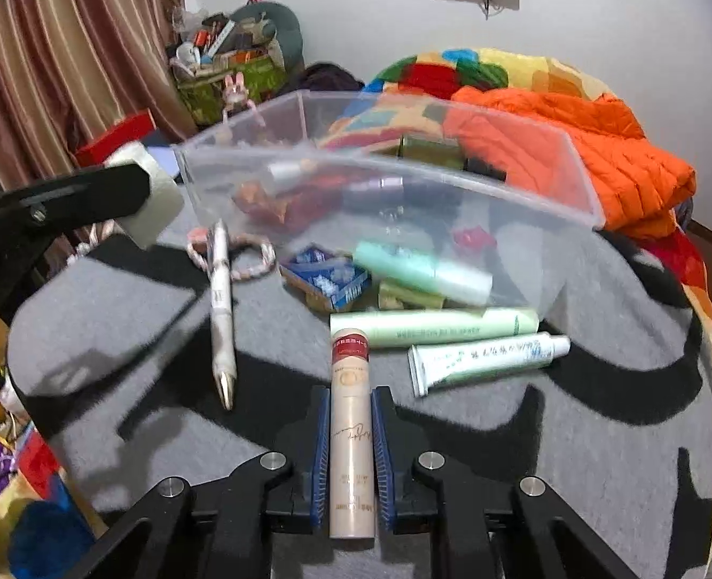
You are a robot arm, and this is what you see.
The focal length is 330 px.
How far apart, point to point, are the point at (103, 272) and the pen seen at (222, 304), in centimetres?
About 15.1 cm.
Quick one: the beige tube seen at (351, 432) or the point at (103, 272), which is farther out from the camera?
The point at (103, 272).
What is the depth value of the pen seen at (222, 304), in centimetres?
About 16.8 cm.
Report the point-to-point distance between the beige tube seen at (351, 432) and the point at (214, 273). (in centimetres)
About 13.0 cm.
